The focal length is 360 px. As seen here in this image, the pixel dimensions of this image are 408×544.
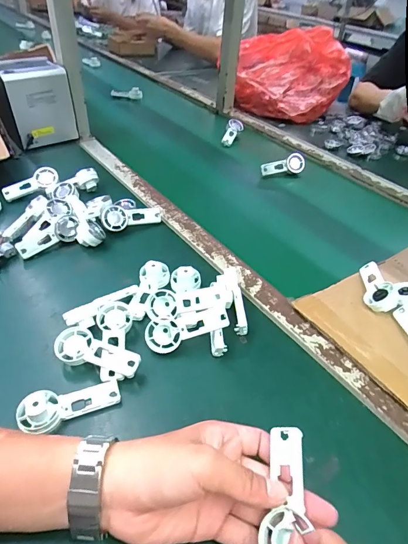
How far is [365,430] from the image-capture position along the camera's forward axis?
1.169 ft

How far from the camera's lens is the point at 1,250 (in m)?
0.514

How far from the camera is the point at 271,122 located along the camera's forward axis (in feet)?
3.396

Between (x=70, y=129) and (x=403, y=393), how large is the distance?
795 millimetres

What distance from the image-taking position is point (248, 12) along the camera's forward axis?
5.268ft

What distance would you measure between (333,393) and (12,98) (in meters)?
0.767

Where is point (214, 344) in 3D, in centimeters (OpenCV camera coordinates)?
(1.1, 8.1, 40.3)

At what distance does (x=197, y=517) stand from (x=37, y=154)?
0.757 metres

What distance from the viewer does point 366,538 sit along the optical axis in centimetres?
29.3

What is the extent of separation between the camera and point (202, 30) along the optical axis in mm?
1766

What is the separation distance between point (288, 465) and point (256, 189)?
0.590 meters

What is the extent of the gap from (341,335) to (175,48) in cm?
178.2

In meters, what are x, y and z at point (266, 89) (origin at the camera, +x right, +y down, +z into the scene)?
(0.176, -0.515, 1.028)

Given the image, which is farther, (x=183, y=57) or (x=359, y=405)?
(x=183, y=57)

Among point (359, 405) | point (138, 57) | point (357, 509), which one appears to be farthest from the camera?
point (138, 57)

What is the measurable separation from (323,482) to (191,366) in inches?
6.60

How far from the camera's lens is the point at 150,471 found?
0.241 m

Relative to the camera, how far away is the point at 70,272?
52.2cm

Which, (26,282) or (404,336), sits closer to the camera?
(404,336)

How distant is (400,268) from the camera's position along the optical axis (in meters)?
0.551

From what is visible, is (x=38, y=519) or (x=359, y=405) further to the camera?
(x=359, y=405)

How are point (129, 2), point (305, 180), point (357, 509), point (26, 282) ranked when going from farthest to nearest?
point (129, 2) > point (305, 180) > point (26, 282) > point (357, 509)

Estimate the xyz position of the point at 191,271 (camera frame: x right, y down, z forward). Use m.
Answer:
(-0.016, -0.001, 0.481)
